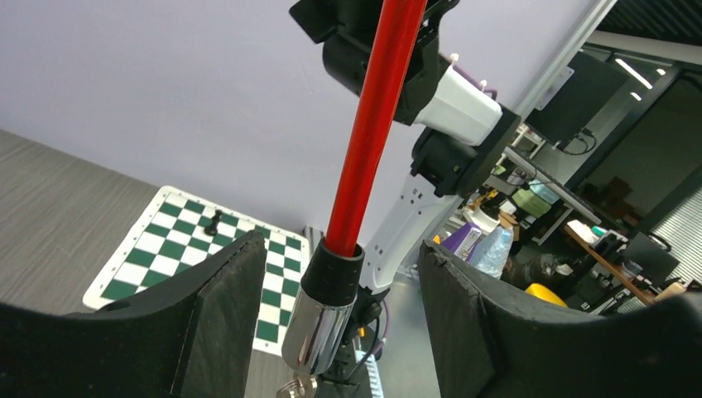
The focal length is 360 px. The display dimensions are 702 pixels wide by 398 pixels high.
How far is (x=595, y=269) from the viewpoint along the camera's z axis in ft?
10.625

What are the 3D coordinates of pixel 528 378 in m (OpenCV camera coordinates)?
(0.030, 0.031, 0.061)

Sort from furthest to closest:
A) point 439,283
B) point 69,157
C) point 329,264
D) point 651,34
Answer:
point 651,34 > point 69,157 > point 329,264 > point 439,283

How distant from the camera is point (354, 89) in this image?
0.261 meters

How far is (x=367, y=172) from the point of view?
136mm

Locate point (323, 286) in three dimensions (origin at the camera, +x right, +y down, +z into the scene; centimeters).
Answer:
(-1.3, 3.9, 16.2)

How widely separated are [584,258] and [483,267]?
267.9 centimetres

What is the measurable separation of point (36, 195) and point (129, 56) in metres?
0.289

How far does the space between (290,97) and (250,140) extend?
12.8 centimetres

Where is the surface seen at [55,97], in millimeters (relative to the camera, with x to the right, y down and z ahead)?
(-563, -195, 673)

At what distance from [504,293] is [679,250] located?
468.2 cm

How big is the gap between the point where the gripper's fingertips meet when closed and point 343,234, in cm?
0.6

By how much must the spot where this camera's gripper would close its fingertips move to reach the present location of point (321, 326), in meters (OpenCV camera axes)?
(-0.011, 0.041, 0.019)

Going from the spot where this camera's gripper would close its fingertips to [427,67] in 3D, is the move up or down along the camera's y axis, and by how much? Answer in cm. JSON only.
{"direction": "up", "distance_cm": 10.5}

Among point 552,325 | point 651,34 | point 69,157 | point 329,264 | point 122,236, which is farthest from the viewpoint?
point 651,34

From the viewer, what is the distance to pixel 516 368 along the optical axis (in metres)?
0.061

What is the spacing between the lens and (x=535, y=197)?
4236 millimetres

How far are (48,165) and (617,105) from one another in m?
5.292

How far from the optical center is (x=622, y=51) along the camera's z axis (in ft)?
14.748

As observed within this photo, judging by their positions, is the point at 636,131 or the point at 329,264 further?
the point at 636,131

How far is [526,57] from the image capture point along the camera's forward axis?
0.753 meters

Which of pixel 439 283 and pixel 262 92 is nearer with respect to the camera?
pixel 439 283

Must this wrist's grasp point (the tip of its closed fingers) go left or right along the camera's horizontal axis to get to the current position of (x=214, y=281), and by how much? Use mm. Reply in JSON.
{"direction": "left", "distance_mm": 32}

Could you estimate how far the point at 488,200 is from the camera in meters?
1.499

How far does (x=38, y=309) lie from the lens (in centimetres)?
43.5

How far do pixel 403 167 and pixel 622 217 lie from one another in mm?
4233

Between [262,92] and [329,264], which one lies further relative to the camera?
[262,92]
